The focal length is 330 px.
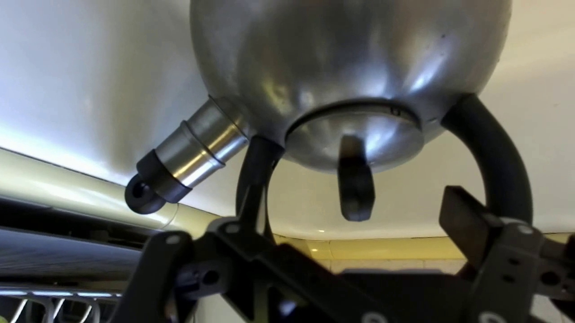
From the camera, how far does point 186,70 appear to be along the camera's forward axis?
0.258 meters

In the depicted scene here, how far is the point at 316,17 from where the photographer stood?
0.131 m

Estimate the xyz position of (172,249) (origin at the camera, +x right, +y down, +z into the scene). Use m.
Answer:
(-0.036, 0.027, 0.102)

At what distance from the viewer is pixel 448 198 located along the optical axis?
153 millimetres

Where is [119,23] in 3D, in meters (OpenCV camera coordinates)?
(-0.114, -0.094, 0.222)

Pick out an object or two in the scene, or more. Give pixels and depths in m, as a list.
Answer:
- black knob [356,193]: 0.160 m
- silver kettle [350,49]: 0.134 m
- round silver lid [310,139]: 0.162 m

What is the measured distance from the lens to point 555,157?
11.15 inches

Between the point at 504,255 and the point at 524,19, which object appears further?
the point at 524,19

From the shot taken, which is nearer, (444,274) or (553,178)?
(444,274)

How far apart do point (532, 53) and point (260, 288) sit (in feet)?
1.068

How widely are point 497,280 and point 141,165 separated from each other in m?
0.199

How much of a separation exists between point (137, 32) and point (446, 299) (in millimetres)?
243

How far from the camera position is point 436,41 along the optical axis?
13.5 centimetres

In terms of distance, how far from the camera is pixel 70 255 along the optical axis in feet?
0.770

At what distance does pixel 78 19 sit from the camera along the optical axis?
201mm

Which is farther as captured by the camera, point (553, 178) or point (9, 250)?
point (553, 178)

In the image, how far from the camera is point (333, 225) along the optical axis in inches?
14.53

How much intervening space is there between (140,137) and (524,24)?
1.025 ft
